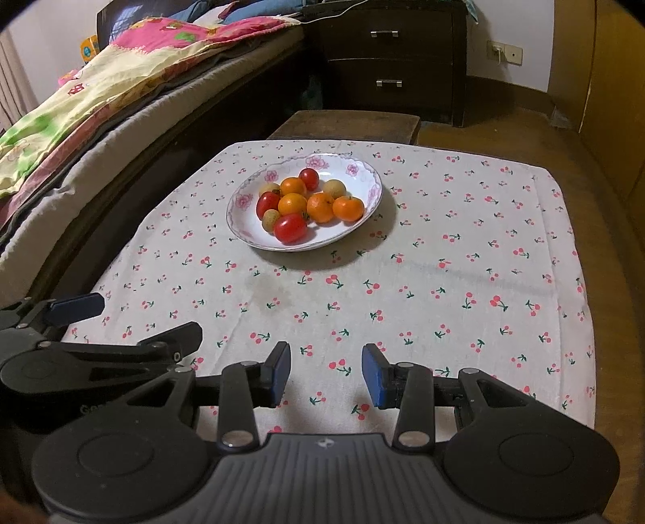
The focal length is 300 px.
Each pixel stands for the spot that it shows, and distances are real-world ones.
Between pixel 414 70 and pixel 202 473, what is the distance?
113.9cm

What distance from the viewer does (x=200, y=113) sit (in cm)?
52.4

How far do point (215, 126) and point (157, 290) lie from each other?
42.6 centimetres

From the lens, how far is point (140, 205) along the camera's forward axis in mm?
426

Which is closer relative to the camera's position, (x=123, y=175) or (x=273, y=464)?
(x=273, y=464)

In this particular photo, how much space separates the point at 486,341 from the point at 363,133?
41.5 cm

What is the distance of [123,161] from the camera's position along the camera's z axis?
378mm

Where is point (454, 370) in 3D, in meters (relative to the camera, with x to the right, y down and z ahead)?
(0.104, 0.073, 0.220)

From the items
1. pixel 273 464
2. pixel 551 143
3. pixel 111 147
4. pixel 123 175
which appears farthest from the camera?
pixel 551 143

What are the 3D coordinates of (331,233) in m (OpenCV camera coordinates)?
(0.006, -0.051, 0.323)

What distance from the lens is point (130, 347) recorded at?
0.390 feet

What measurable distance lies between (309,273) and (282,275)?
2.8cm

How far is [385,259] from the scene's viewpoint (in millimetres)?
297

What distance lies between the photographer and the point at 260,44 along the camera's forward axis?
2.088 feet

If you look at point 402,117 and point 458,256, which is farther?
point 402,117

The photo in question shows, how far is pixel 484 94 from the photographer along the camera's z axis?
3.478ft

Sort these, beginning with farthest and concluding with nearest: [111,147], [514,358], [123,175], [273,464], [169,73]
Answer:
[169,73]
[123,175]
[111,147]
[514,358]
[273,464]

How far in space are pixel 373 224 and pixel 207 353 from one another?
0.224 meters

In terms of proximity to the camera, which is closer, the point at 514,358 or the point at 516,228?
the point at 514,358

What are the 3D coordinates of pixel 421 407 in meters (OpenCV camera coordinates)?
(0.025, 0.033, 0.070)

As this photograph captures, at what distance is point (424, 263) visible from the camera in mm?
286

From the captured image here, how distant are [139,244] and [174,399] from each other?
0.394 metres

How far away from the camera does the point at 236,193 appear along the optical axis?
1.178ft
